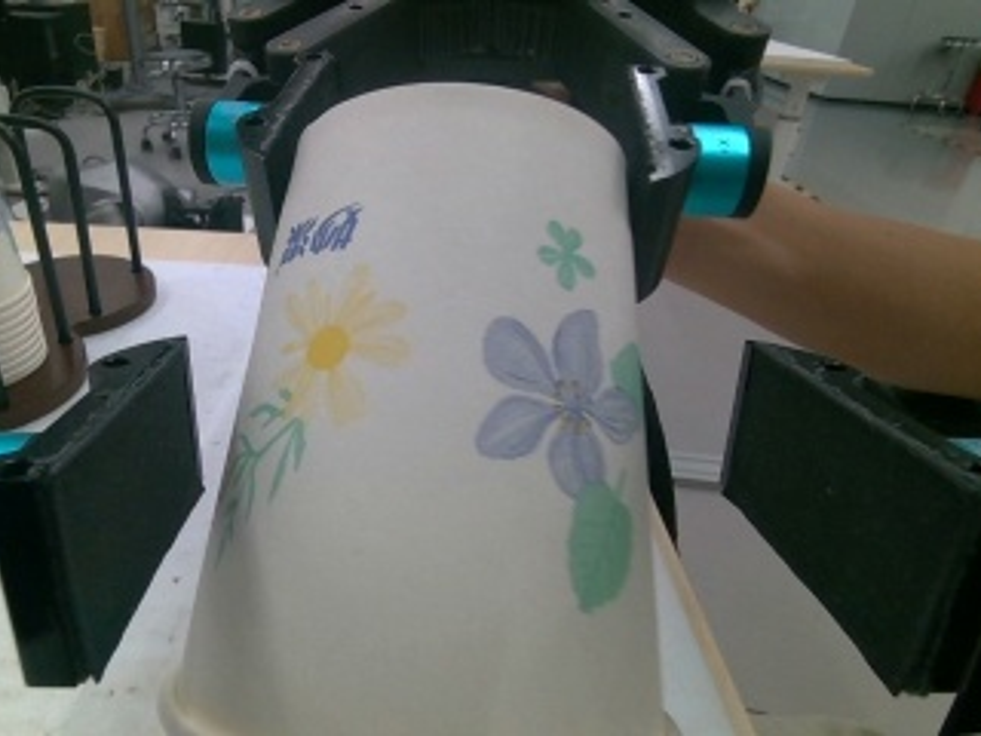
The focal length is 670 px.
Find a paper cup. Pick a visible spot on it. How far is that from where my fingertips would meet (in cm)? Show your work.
Where the fingertips would meet: pixel (458, 412), depth ~ 11.4 cm
Paper cup: pixel (427, 605), depth ~ 7.2 cm
Forward = object depth - fingertip depth = 7.2 - 11.4 = -4.2 cm
Right of the fingertips ~ -0.7 cm
Down from the fingertips ~ 1.8 cm
Distance = sqrt(forward**2 + right**2 + down**2) = sqrt((-4.2)**2 + (-0.7)**2 + 1.8**2) = 4.6 cm
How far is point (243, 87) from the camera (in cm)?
13.3
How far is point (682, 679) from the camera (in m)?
0.23
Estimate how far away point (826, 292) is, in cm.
28.1
